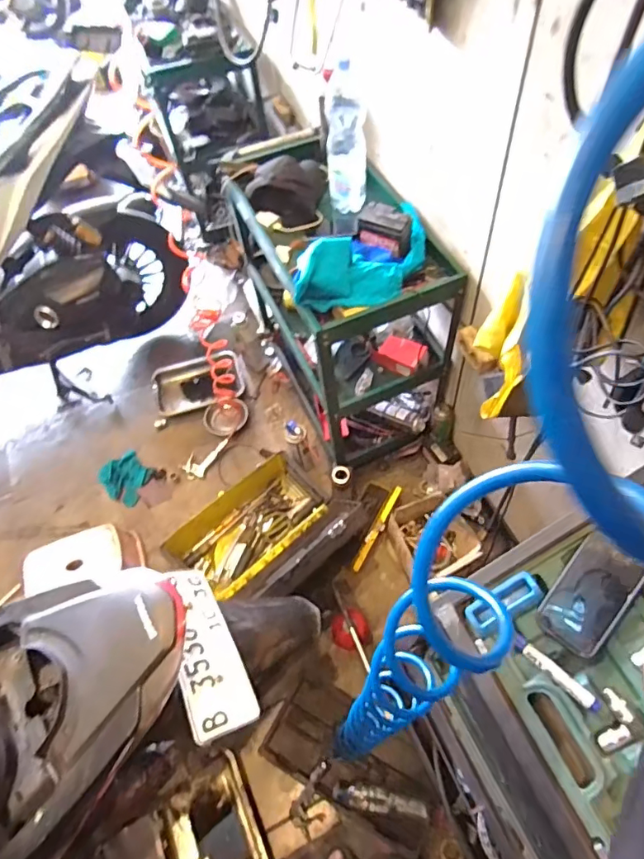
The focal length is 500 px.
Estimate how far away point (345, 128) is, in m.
1.111
